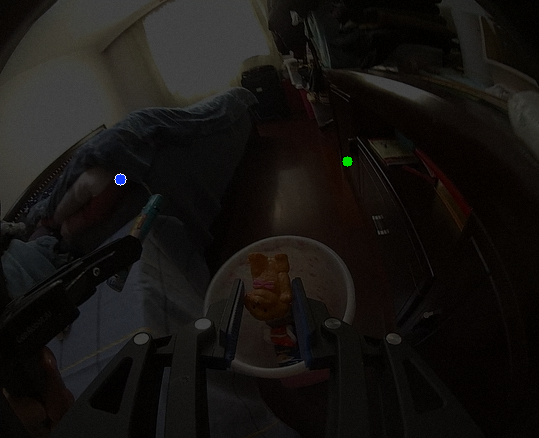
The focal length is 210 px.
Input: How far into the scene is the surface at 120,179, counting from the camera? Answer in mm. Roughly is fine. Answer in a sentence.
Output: Relative to the camera, the surface at 120,179 sits at a depth of 473 mm.
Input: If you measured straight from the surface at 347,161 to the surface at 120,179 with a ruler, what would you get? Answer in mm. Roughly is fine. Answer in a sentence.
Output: The direct distance between the surface at 347,161 and the surface at 120,179 works out to 1034 mm.
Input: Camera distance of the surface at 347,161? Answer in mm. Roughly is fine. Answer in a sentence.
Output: The camera is separated from the surface at 347,161 by 1003 mm.
